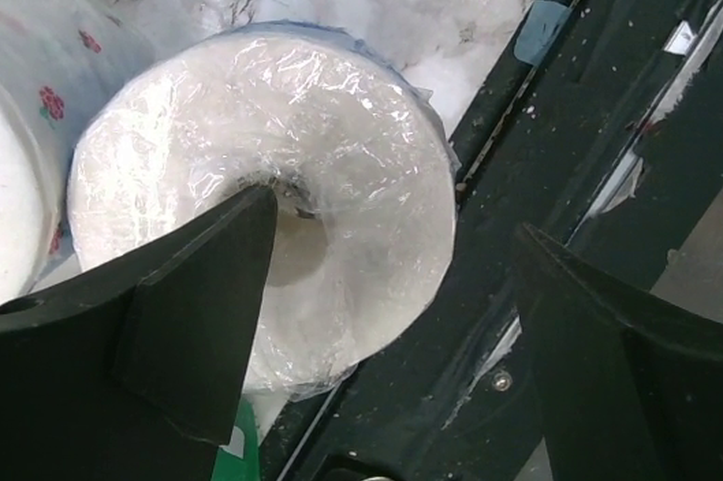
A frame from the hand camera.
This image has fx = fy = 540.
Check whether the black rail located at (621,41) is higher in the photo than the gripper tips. Yes.
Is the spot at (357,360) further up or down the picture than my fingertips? Down.
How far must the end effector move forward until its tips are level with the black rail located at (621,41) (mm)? 134
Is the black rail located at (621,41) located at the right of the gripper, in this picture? Yes.
